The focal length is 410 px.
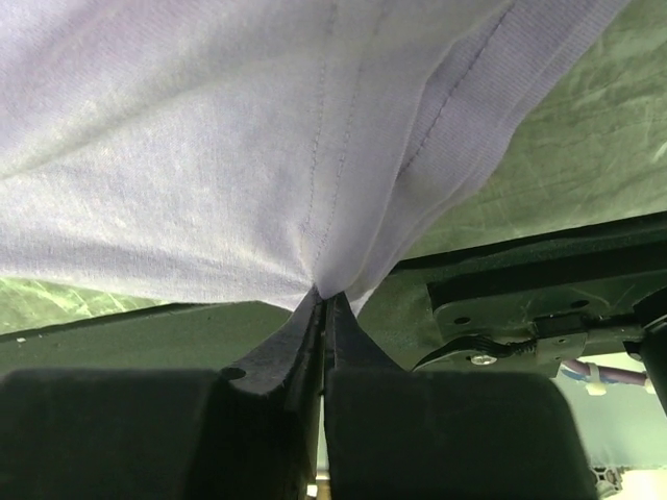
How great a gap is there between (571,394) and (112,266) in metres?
0.26

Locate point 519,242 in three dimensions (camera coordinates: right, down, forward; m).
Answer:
(0.057, -0.002, 0.131)

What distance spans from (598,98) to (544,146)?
0.01 meters

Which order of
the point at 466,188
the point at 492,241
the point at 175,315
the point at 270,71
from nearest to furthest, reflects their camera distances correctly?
the point at 270,71 → the point at 466,188 → the point at 492,241 → the point at 175,315

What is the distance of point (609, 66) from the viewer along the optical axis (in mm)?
83

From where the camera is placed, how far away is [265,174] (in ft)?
0.37

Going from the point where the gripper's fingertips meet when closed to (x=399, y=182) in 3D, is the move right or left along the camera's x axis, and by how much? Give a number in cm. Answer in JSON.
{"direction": "right", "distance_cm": 2.1}

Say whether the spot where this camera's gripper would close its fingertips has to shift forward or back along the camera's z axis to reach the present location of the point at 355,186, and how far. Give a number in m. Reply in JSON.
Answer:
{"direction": "back", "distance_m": 0.037}

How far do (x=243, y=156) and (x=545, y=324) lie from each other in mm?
133

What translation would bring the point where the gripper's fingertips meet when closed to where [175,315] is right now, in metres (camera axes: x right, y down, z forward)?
(-0.065, 0.010, 0.024)

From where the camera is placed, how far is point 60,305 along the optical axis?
0.17m

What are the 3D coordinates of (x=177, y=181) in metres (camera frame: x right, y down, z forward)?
(-0.046, -0.019, 0.115)

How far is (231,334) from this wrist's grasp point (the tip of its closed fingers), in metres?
0.06

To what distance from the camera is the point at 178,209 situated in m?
0.12

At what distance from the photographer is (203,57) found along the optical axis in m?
0.08

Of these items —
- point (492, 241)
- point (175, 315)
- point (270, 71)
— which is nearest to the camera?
point (270, 71)

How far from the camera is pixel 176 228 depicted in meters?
0.13

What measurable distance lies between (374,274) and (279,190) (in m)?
0.04

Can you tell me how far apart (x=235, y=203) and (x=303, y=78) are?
0.04 m

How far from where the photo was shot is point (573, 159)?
0.10m

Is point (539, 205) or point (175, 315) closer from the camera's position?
point (539, 205)

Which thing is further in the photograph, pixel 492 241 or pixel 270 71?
pixel 492 241

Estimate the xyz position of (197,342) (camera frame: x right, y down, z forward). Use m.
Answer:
(-0.069, 0.045, 0.195)

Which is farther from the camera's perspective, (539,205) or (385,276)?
(385,276)

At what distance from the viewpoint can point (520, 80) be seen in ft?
0.28

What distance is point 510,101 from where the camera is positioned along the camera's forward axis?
0.09 metres

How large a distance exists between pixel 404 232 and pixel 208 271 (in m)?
0.07
